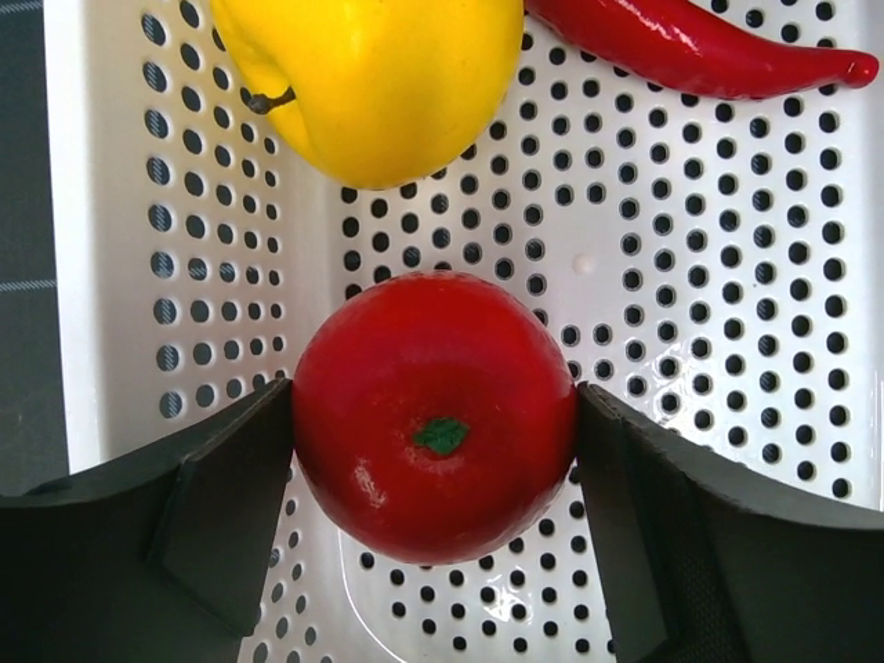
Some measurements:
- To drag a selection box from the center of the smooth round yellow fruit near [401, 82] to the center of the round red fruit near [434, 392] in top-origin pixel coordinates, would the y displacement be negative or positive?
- positive
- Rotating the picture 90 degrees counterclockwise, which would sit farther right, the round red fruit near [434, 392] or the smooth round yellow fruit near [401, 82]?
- the round red fruit
